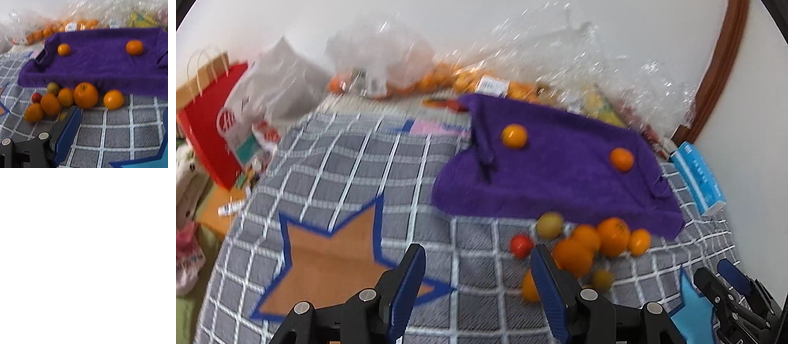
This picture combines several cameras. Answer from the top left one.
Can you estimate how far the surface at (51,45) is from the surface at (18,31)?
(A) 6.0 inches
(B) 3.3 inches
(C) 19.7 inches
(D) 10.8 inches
A
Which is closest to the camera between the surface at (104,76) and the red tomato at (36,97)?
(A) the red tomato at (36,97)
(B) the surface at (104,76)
B
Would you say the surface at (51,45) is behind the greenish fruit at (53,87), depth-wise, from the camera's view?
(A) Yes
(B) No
A
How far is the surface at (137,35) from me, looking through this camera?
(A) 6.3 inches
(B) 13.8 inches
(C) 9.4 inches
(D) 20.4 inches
B
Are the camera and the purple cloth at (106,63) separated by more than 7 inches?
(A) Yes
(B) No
A
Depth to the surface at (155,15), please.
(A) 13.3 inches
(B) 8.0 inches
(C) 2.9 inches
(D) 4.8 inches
A
